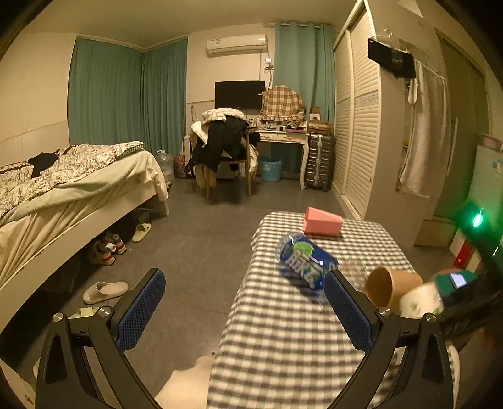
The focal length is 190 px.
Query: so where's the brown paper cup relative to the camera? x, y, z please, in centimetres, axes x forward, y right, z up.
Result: (23.2, 22.7, -11.3)
